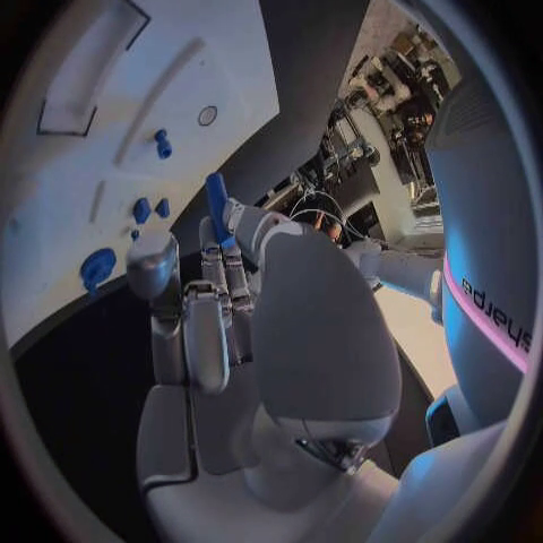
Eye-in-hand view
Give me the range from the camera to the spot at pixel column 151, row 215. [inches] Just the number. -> 7.0
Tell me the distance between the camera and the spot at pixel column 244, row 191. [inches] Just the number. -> 16.0
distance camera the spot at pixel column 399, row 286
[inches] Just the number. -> 12.9
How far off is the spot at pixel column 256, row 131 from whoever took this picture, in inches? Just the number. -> 8.0
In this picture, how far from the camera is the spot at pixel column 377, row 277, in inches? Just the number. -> 15.8
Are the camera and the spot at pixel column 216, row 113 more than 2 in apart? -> yes
